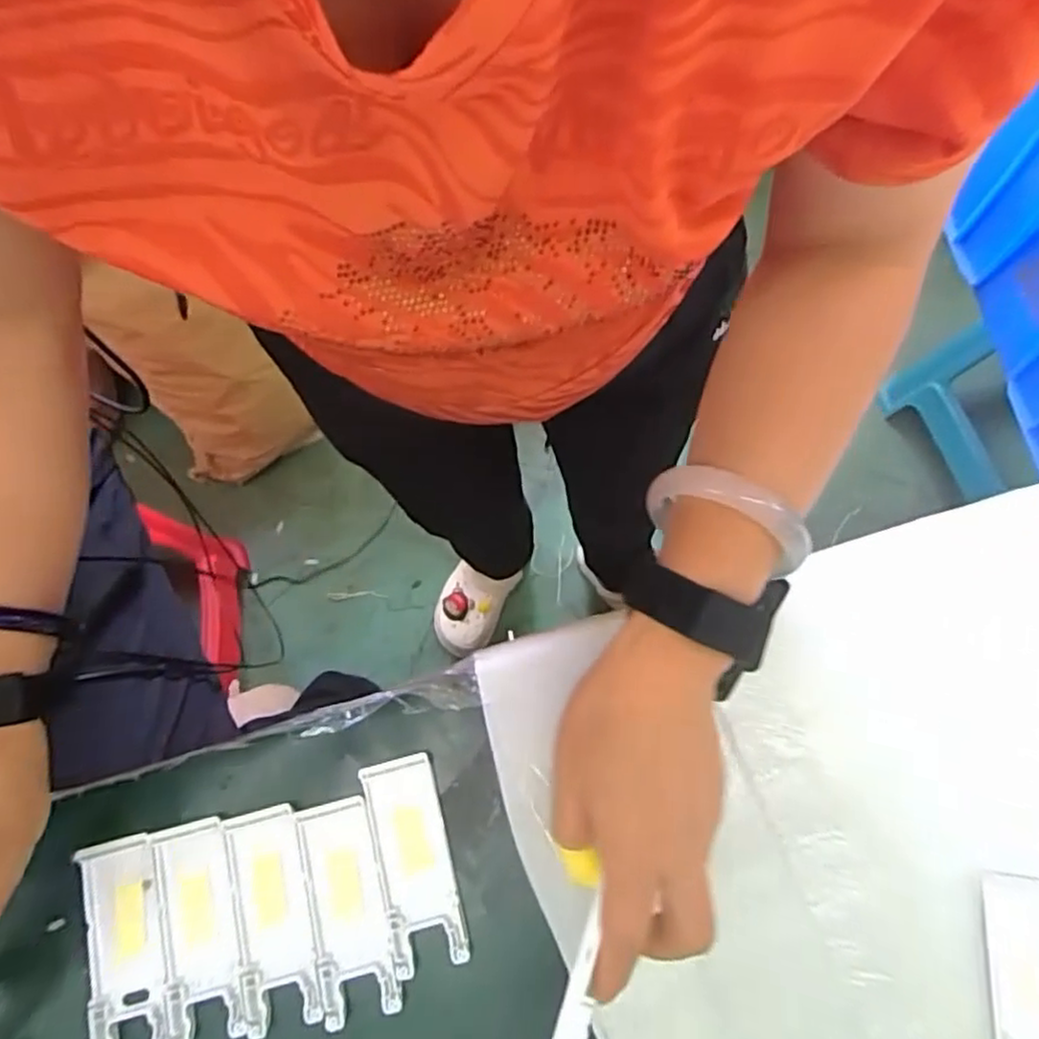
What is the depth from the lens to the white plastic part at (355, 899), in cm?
37.8
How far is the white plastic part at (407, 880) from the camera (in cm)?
38.3
